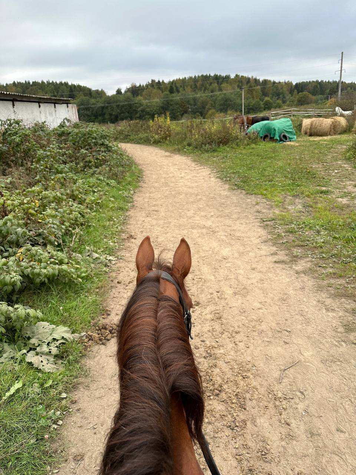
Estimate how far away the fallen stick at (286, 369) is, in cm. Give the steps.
Endpoints: (298, 360), (279, 382)
Real size: about 24.9 cm
Apparent size = sqrt((298 - 279)^2 + (382 - 360)^2) = 29 px
Focal length: about 310 px
Distance from the camera = focal length * real size / apparent size = 310 * 24.9 / 29 = 266.2 cm
